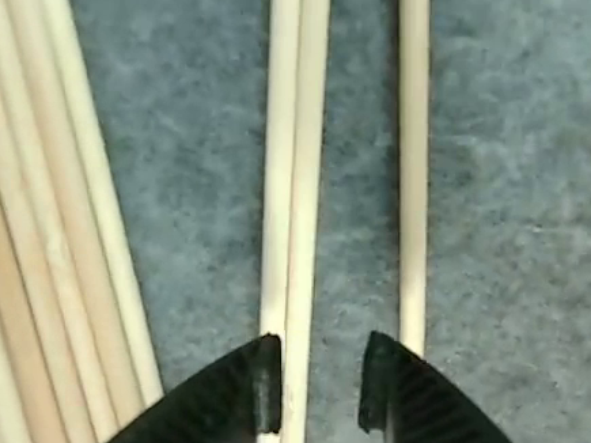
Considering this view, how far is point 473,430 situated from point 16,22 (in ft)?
0.356

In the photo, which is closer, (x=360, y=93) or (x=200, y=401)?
(x=200, y=401)

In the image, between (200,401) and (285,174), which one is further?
(285,174)

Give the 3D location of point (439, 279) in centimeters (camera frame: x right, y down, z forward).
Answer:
(3.2, 1.3, 13.6)

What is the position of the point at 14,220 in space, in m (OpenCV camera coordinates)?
(-0.057, 0.000, 0.127)

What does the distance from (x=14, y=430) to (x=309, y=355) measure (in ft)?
0.221

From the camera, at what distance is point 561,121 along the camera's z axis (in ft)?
0.416

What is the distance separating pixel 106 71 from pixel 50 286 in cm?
4.6

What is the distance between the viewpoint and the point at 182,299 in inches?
5.41

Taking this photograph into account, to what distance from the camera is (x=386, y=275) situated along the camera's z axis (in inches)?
5.33

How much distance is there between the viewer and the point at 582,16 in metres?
0.122

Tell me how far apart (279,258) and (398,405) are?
0.043m

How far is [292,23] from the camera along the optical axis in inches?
4.66

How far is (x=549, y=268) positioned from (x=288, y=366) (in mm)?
63

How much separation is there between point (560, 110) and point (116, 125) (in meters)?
0.092

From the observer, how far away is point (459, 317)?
0.138 metres

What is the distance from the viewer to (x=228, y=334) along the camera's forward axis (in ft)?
0.457

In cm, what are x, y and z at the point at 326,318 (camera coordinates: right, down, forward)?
(0.7, 2.2, 13.8)

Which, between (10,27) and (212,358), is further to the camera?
(212,358)

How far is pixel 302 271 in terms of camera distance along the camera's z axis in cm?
13.3

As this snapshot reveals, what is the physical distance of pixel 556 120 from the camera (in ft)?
0.416
